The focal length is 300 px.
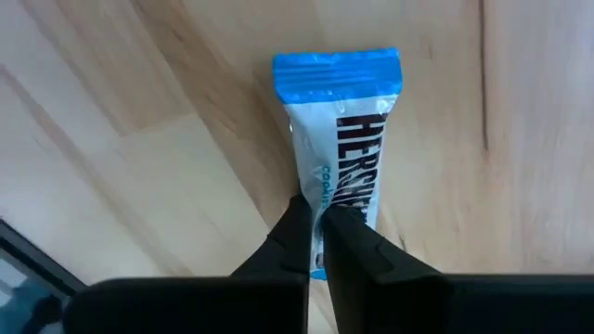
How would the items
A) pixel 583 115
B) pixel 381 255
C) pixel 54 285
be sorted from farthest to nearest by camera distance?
pixel 54 285
pixel 583 115
pixel 381 255

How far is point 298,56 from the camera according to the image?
7.5 centimetres

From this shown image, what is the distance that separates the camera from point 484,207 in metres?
0.108

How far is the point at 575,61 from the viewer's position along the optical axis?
0.079 metres

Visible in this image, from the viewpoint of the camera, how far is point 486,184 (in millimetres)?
102

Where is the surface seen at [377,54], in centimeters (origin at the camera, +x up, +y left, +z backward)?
(2.8, -2.1, -7.7)

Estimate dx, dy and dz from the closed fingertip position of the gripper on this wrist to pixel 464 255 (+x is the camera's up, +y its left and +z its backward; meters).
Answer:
(-0.019, -0.058, -0.013)

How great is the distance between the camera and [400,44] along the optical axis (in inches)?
3.04

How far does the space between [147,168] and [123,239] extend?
0.130 feet

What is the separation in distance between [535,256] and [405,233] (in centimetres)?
5.7

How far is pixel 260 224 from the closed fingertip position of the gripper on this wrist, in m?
0.025

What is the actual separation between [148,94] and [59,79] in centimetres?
2.4

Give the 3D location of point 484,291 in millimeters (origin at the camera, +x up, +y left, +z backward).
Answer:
(-15, -22, -35)

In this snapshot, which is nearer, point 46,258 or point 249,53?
point 249,53

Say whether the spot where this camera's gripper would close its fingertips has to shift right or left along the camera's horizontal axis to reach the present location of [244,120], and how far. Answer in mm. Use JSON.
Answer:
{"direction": "left", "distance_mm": 26}

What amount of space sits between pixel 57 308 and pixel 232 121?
0.448 feet

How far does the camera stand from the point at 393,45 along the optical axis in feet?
0.253

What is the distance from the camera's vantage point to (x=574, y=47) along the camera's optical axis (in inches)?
3.03

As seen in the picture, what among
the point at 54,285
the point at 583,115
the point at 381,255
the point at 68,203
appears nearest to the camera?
the point at 381,255

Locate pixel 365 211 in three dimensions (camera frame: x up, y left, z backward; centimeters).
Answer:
(-1.5, -2.3, -9.8)

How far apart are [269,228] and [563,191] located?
10.4 centimetres

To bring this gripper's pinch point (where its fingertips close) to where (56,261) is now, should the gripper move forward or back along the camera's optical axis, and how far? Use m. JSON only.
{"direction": "forward", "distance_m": 0.019}

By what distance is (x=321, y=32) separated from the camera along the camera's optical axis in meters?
0.076

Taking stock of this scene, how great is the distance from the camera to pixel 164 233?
117 mm

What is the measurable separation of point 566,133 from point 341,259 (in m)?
0.080

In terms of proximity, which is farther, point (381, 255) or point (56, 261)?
point (56, 261)
